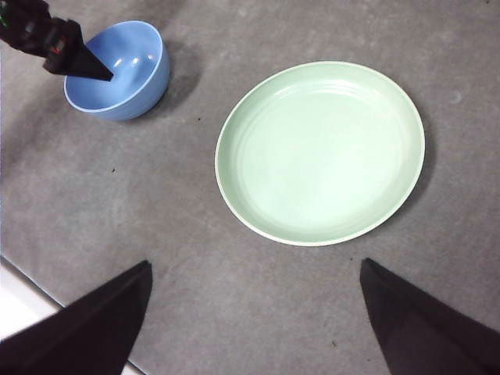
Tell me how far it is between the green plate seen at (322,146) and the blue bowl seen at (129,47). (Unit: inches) Around 11.9 in.
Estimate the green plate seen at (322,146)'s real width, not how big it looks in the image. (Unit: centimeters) That'd be about 19.8 cm.
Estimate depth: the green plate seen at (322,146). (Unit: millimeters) Close to 361 mm.
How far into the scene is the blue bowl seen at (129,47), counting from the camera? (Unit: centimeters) 47.7 cm.
